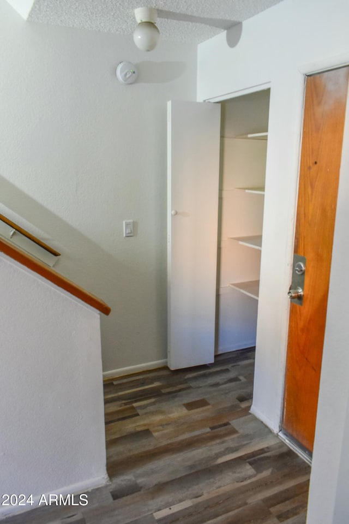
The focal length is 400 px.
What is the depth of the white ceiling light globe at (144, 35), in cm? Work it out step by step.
Edge pixels: (146, 22), (146, 52)
Real span: about 15.7 cm
Apparent span = 52 - 22 = 30 px
Distance from the camera = focal length * real span / apparent span = 400 * 15.7 / 30 = 209.3 cm
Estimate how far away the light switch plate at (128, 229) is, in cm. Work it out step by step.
Edge pixels: (128, 220), (128, 237)
Real span: about 12.2 cm
Apparent span = 237 - 220 = 17 px
Distance from the camera = focal length * real span / apparent span = 400 * 12.2 / 17 = 287.1 cm
